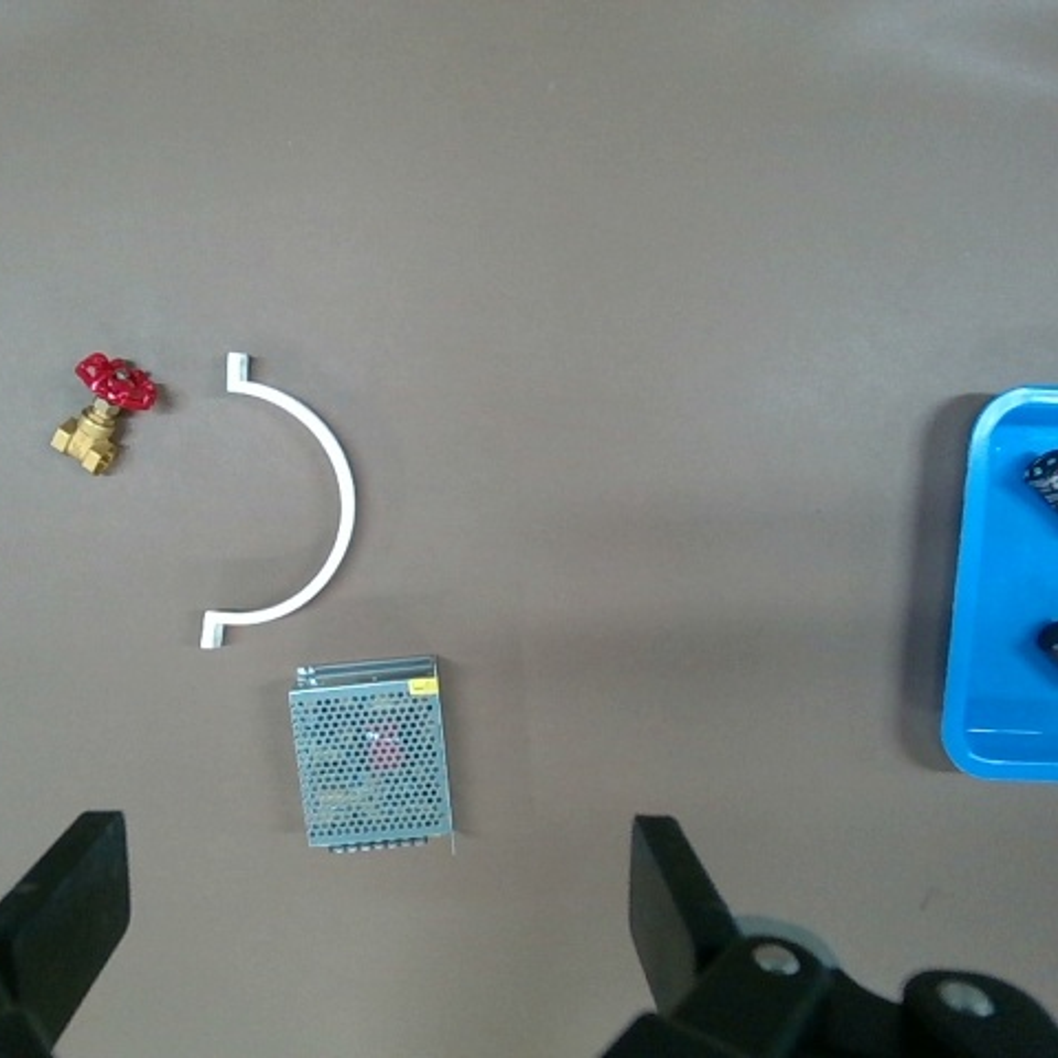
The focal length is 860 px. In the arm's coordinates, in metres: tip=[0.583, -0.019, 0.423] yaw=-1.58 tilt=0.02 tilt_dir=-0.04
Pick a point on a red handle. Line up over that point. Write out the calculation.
Red handle: pixel (128, 386)
Where the gripper would land: (418, 587)
Offset right in the image ≈ -0.179 m
Offset up in the image ≈ 0.136 m
Image right, in the arm's axes = (cos(yaw), sin(yaw)) = (cos(-1.58), sin(-1.58)) = (-0.009, -1.000)
Image up, in the arm's axes = (-sin(yaw), cos(yaw)) = (1.000, -0.009)
Move = offset right × image right + offset up × image up = -0.179 × (-0.009, -1.000) + 0.136 × (1.000, -0.009) = (0.138, 0.178) m
Goal = tip + move = (0.583, -0.019) + (0.138, 0.178) = (0.721, 0.159) m
Distance to move = √(0.138² + 0.178²) = 0.225 m
Lined up to begin with (within 0.02 m)? 0.225 ≥ 0.02, so no
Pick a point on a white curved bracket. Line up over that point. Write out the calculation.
White curved bracket: pixel (236, 364)
Where the gripper would land: (418, 587)
Offset right in the image ≈ -0.113 m
Offset up in the image ≈ 0.151 m
Image right, in the arm's axes = (cos(yaw), sin(yaw)) = (cos(-1.58), sin(-1.58)) = (-0.009, -1.000)
Image up, in the arm's axes = (-sin(yaw), cos(yaw)) = (1.000, -0.009)
Move = offset right × image right + offset up × image up = -0.113 × (-0.009, -1.000) + 0.151 × (1.000, -0.009) = (0.152, 0.112) m
Goal = tip + move = (0.583, -0.019) + (0.152, 0.112) = (0.735, 0.093) m
Distance to move = √(0.152² + 0.112²) = 0.189 m
Lined up to begin with (within 0.02 m)? 0.189 ≥ 0.02, so no
